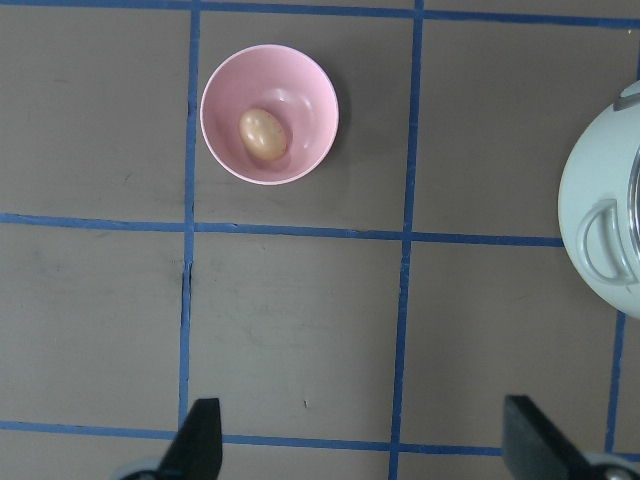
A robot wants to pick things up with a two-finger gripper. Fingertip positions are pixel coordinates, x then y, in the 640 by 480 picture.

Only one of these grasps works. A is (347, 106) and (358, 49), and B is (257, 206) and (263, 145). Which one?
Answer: B

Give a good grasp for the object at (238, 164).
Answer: [[284, 35], [287, 120]]

